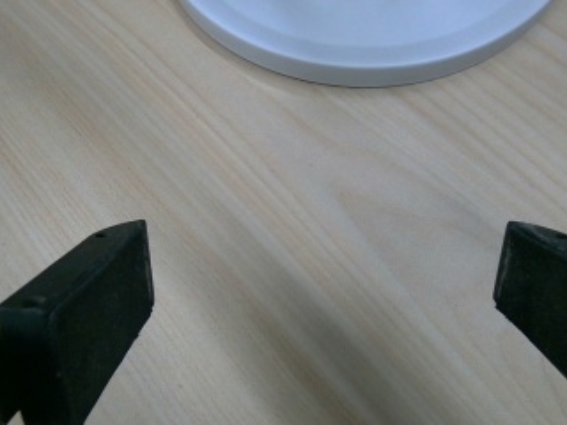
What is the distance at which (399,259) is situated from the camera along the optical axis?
14.5cm

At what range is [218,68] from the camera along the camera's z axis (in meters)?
0.176

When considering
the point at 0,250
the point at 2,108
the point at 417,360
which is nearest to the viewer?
the point at 417,360

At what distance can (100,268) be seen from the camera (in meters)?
0.070

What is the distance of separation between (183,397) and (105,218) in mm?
76

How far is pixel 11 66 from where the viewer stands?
0.602 ft

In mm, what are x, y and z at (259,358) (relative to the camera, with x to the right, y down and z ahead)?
(-8, 52, 137)

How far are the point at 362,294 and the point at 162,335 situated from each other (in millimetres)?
75

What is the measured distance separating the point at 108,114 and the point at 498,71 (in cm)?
17.3

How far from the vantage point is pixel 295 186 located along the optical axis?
6.14 inches

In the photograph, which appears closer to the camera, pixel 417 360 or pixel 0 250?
pixel 417 360

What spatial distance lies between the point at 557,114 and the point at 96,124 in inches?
7.80

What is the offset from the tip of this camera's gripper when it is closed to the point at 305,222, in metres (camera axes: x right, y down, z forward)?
(-0.002, -0.003, 0.039)

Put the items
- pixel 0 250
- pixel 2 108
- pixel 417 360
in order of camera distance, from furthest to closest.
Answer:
pixel 2 108 > pixel 0 250 > pixel 417 360

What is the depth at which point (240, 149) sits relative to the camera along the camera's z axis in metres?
0.163

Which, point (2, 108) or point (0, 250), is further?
point (2, 108)

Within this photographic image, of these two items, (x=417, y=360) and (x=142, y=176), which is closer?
(x=417, y=360)

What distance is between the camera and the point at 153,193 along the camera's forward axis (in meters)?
0.159

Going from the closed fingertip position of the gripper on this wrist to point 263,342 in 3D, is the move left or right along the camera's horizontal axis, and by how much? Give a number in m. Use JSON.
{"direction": "left", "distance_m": 0.018}

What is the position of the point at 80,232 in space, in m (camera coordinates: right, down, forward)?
(-0.082, 0.008, 0.156)

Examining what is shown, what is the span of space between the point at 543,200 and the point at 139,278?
14.9 centimetres

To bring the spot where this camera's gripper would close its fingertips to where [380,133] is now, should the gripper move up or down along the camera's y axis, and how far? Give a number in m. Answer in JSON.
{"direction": "up", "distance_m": 0.040}

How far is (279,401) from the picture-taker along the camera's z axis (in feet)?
0.435

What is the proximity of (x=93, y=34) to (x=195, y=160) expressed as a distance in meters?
0.088

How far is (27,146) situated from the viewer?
0.169 meters

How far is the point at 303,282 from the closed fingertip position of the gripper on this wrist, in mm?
38

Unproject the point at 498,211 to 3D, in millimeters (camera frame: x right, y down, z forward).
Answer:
(84, 0, 148)
